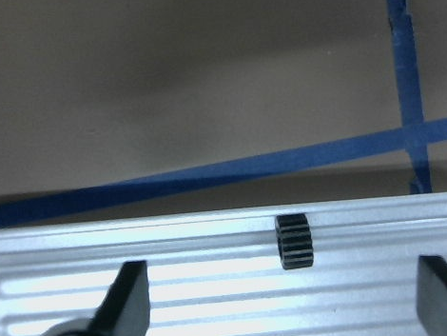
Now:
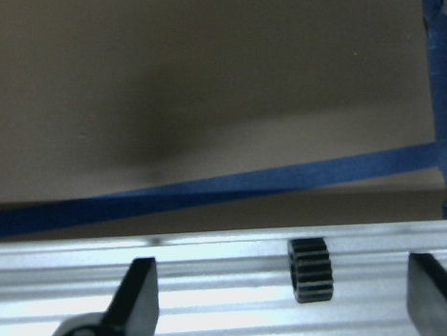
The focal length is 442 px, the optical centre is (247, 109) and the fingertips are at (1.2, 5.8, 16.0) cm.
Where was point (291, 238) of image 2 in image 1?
[277, 214]
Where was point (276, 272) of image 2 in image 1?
[266, 245]
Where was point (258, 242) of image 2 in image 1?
[248, 219]
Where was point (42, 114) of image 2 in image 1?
[54, 114]
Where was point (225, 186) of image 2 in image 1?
[219, 171]
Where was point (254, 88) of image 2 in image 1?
[240, 85]
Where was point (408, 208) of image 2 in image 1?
[379, 186]
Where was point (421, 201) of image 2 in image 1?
[390, 179]
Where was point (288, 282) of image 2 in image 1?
[276, 252]
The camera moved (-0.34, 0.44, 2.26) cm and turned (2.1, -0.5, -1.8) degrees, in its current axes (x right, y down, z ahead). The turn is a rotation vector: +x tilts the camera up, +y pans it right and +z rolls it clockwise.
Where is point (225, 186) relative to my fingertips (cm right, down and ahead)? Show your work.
In image 1: (219, 171)
Lens distortion: small
Without the rotation = (219, 171) rotated by (-2.1, 0.5, 1.8) degrees = (221, 187)
Parallax in x = 221 - 225 = -4 px, too small to triangulate
Depth ≈ 16.6 cm
Right of the camera = (x - centre x) * depth / focal length = (225 - 247) * 16.6 / 442 = -0.8 cm
Down from the camera = (y - centre y) * depth / focal length = (186 - 109) * 16.6 / 442 = 2.9 cm
From the fingertips = (right, down, depth) - fingertips = (-0.8, 2.9, 16.6) - (1.2, 5.8, 16.0) = (-2.0, -2.9, 0.6) cm
Is that point where the fingertips would close? no
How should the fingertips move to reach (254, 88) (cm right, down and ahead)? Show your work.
In image 1: (240, 85)
Lens distortion: small
Without the rotation = (240, 85) rotated by (-2.1, 0.5, 1.8) degrees = (244, 101)
Parallax in y = 101 - 88 = 13 px
Pixels from centre = 101 - 109 = -8 px
Depth = (focal length * move down - pixels from centre * move ahead) / parallax = (442 * 0.44 - (-8) * 2.26) / 13 = (194.48 - (-18.08)) / 13 = 212.56 / 13 = 16.4 cm
Right of the camera = (x - centre x) * depth / focal length = (254 - 247) * 16.4 / 442 = 0.3 cm
Down from the camera = (y - centre y) * depth / focal length = (88 - 109) * 16.4 / 442 = -0.8 cm
From the fingertips = (right, down, depth) - fingertips = (0.3, -0.8, 16.4) - (1.2, 5.8, 16.0) = (-0.9, -6.6, 0.4) cm
Is that point where the fingertips would close? no
